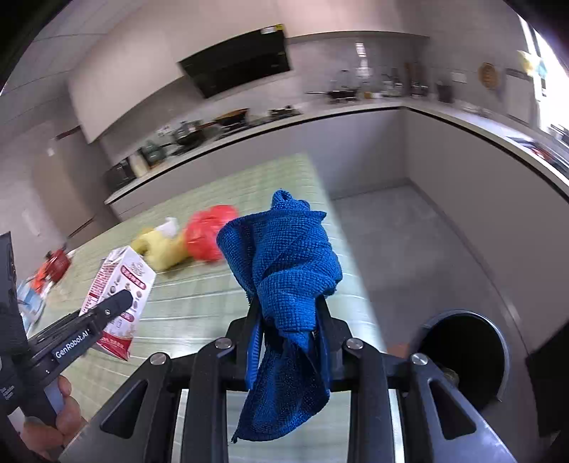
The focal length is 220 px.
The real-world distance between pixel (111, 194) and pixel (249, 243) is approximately 254.0 centimeters.
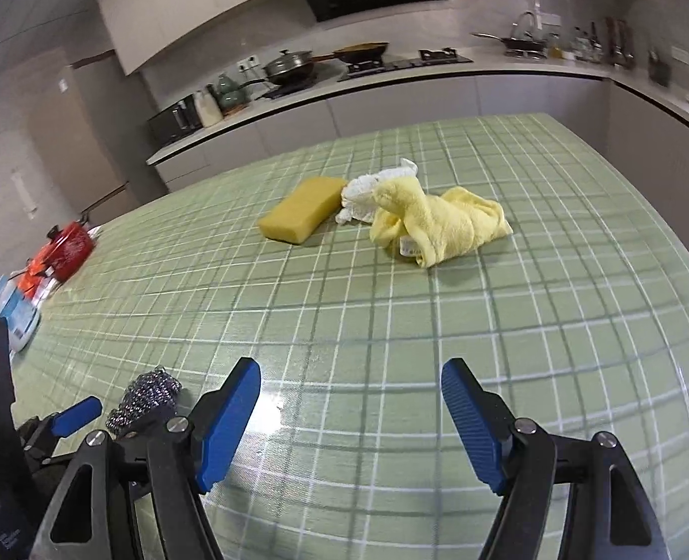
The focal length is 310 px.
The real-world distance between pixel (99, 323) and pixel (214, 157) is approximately 162.5 centimeters.
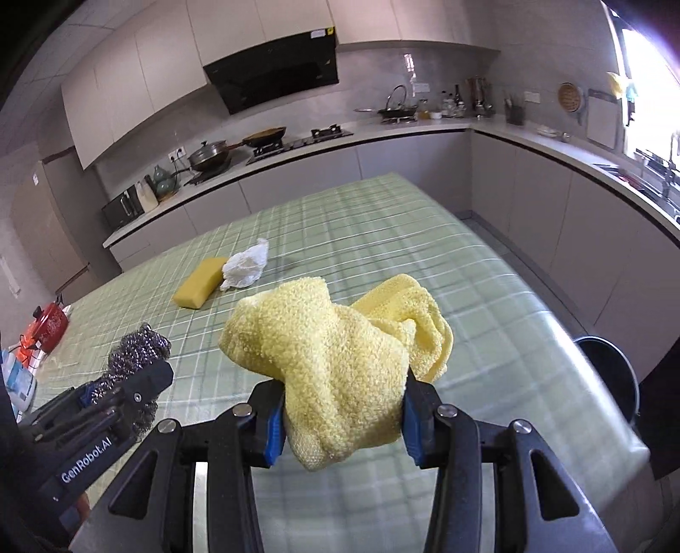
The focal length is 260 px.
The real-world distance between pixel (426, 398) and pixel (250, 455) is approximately 6.1 centimeters.
